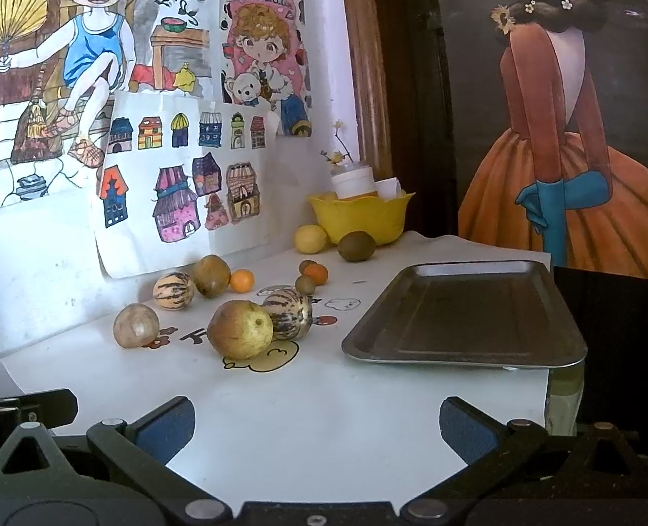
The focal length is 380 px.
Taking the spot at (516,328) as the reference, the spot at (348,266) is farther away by 0.289m.
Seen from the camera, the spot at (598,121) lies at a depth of 0.691m.
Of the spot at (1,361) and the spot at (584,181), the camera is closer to the spot at (1,361).
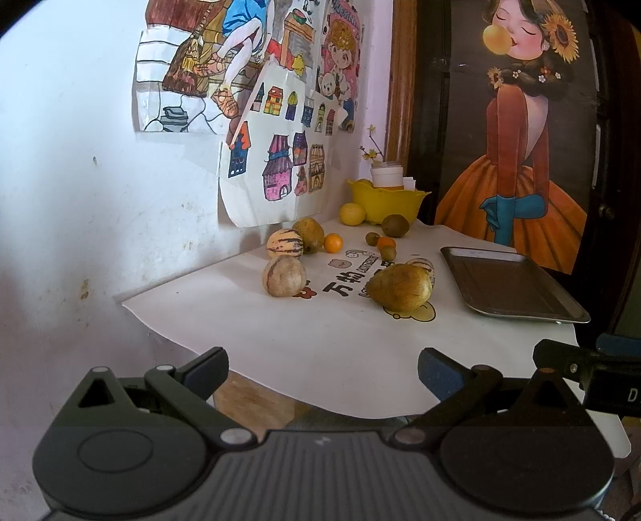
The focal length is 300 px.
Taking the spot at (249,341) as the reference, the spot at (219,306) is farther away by 0.044m.
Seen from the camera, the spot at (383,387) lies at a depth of 0.206m.
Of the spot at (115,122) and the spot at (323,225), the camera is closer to the spot at (115,122).
